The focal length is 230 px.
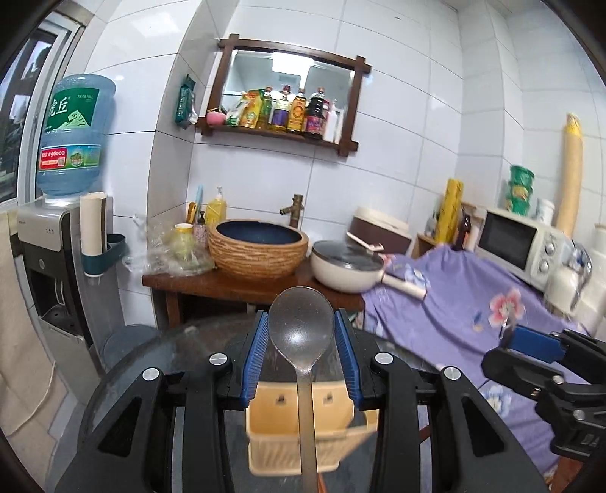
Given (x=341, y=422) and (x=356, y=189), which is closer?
(x=341, y=422)

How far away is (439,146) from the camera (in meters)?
1.098

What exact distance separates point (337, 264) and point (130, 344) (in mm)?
822

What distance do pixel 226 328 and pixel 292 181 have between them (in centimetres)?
77.8

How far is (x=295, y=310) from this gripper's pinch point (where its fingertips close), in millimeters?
10

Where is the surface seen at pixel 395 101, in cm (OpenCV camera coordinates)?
(50.6, -83.3, 98.6)

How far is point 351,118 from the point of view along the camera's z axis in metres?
0.971

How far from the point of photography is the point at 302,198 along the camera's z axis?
103.3 centimetres

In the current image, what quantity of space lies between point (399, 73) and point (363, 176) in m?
0.690

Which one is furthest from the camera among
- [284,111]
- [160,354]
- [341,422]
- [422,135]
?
[422,135]

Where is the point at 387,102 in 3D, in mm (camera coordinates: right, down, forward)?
(451, -812, 986)

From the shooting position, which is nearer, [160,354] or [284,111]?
[160,354]

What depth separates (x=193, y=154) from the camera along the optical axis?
3.154 feet

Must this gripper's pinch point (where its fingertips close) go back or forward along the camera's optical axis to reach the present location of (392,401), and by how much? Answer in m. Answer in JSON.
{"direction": "back", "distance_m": 0.074}

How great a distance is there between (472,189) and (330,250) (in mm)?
942

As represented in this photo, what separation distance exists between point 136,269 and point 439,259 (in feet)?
4.248

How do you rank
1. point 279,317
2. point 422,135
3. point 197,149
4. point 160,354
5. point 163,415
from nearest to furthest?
point 163,415, point 279,317, point 160,354, point 197,149, point 422,135

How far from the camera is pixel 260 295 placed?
72.7cm

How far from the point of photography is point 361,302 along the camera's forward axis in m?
0.809

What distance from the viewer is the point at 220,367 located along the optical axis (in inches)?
2.88

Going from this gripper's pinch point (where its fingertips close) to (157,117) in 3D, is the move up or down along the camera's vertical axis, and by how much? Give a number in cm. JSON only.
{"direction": "up", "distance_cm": 48.1}

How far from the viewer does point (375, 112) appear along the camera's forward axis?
1.004 m

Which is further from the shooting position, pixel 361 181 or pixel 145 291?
pixel 361 181

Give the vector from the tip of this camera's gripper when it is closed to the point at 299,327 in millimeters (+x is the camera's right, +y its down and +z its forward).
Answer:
(-2, 8, 2)

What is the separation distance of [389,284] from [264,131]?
31.69 inches

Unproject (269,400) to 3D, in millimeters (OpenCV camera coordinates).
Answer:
(-39, 171, 234)

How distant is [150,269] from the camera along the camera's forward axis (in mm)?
676
